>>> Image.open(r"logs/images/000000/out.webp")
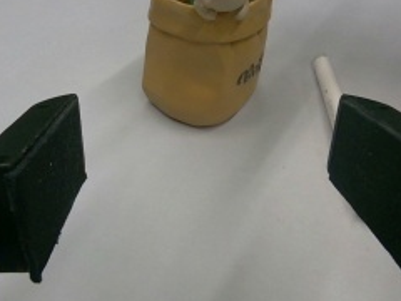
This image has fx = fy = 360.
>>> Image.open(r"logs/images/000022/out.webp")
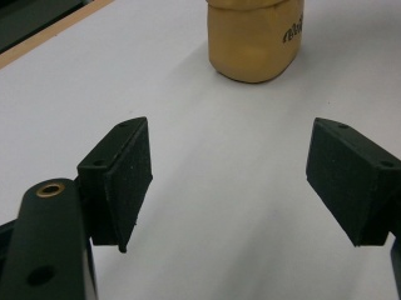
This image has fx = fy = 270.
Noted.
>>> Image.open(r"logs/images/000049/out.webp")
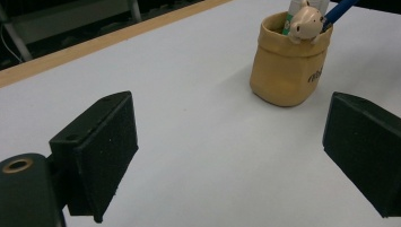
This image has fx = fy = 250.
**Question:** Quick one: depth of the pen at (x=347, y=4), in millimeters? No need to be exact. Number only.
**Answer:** 233

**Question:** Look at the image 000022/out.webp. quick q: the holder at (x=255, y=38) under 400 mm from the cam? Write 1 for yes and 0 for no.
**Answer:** 1

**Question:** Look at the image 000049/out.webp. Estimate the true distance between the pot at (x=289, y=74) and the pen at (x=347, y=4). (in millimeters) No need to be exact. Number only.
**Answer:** 86

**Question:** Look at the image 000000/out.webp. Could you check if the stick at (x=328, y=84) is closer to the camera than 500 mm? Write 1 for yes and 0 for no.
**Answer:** 1

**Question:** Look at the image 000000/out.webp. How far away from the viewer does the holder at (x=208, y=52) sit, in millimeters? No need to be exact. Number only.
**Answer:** 197

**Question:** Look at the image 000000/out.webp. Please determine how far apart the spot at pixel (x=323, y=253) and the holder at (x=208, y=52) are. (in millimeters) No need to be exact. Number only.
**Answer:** 118

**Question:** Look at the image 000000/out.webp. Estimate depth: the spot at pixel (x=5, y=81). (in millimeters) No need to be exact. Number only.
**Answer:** 257

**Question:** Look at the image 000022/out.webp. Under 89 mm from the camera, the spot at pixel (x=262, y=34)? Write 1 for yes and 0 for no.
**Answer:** 0

